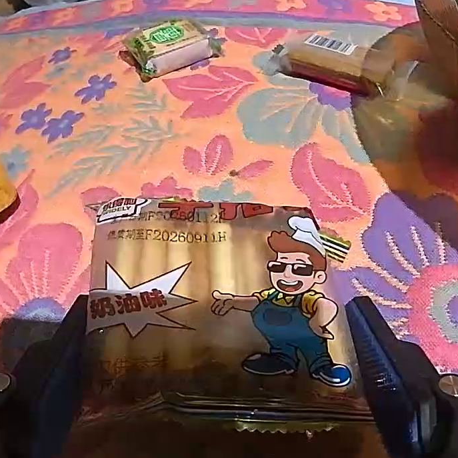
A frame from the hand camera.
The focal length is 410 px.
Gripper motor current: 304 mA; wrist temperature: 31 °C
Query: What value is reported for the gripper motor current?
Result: 304 mA
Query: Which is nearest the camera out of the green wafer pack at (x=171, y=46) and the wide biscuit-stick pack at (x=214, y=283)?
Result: wide biscuit-stick pack
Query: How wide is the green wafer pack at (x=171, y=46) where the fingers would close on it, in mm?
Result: 55
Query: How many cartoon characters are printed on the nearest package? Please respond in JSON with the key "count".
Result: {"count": 1}
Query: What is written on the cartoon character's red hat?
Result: The hat is white, with no visible writing.
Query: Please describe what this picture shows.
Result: The picture shows a packaged snack with a cartoon chef on its wrapper between dark gripper jaws, with other wrapped items lying behind it on a colourful floral cloth.
